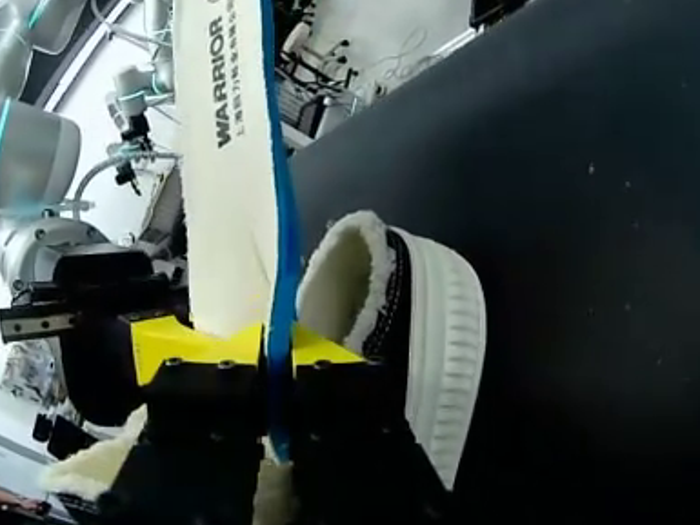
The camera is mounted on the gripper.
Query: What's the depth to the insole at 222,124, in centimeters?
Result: 11.5 cm or so.
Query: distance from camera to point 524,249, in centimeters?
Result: It's about 14.5 cm away.
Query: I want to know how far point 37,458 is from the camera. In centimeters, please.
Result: It's roughly 259.3 cm from the lens.
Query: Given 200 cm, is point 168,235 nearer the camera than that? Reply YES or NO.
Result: YES
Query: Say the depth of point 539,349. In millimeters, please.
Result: Looks like 125 mm.
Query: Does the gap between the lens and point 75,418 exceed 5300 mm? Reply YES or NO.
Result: NO
